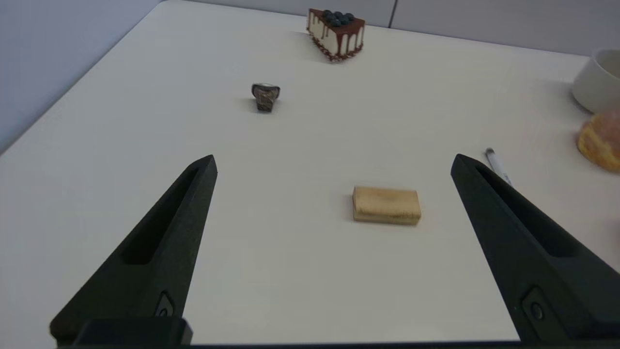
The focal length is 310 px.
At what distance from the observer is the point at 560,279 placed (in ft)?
0.227

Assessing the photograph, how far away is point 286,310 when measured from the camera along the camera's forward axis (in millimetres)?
235

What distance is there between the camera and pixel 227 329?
8.79 inches

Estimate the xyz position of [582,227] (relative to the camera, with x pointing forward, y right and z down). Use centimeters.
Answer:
(31.0, 26.8, 4.9)

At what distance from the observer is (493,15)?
0.521 m

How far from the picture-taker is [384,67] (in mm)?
471

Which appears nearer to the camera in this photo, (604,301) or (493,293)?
(604,301)

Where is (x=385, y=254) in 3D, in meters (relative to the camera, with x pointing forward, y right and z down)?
(0.272, 0.062, 0.066)

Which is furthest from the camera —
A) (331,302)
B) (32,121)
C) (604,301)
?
(32,121)

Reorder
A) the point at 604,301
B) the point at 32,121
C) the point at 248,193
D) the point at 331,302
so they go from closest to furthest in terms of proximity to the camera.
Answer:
the point at 604,301, the point at 331,302, the point at 248,193, the point at 32,121

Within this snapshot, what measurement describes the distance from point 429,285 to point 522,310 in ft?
0.617

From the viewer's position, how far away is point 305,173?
0.323m

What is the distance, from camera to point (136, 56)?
433 mm

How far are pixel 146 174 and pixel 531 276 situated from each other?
12.46 inches

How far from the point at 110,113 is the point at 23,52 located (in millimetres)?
96

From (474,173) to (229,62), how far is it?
16.32 inches

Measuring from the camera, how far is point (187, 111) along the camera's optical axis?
369mm

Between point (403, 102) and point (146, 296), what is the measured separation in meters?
0.405

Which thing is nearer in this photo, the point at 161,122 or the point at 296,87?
the point at 161,122

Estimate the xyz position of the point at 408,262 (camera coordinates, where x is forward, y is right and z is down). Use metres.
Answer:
(0.269, 0.081, 0.072)

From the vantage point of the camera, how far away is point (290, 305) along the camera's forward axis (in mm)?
238

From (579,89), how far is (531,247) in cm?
51.3

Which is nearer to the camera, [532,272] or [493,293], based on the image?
[532,272]
